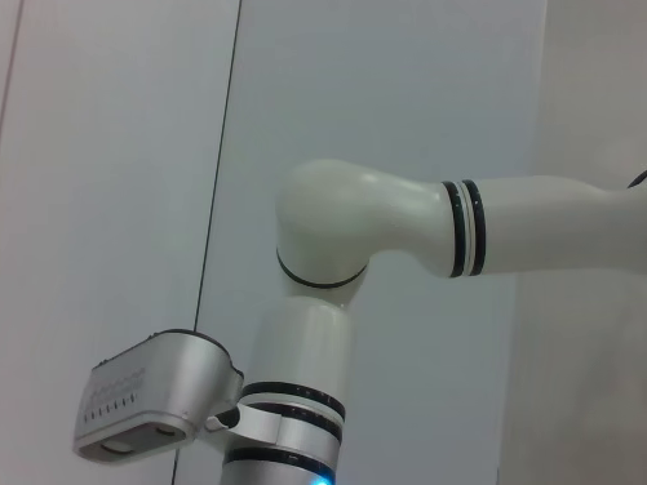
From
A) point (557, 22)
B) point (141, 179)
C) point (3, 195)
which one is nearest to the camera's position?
point (3, 195)

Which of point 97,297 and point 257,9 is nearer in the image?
point 97,297

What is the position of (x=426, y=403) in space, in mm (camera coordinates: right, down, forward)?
(114, 179, 873)

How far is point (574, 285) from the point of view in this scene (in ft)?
5.343

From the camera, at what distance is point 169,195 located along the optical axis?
2.867ft

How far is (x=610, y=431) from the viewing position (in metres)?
1.548

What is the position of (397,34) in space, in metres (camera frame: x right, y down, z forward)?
(0.090, -0.257, 0.979)

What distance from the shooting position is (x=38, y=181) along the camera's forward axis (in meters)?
0.668

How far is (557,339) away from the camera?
1596mm

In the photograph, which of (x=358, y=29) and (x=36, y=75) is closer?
(x=36, y=75)

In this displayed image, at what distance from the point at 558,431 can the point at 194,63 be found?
3.487ft

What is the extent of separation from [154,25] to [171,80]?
0.203 ft

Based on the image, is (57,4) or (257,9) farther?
(257,9)

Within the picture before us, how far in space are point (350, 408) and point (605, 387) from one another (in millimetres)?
864

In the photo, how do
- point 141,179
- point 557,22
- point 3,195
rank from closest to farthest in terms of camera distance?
1. point 3,195
2. point 141,179
3. point 557,22

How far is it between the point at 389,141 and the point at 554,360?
0.830 m

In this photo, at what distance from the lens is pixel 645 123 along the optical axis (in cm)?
190.2

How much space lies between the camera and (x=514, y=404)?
1.579m

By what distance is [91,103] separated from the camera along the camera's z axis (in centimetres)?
73.6

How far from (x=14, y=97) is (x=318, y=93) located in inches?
16.51

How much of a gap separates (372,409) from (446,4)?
501mm

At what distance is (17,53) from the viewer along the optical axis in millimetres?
639

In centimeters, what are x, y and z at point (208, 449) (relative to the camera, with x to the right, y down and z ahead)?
(-13.4, 24.1, 91.0)
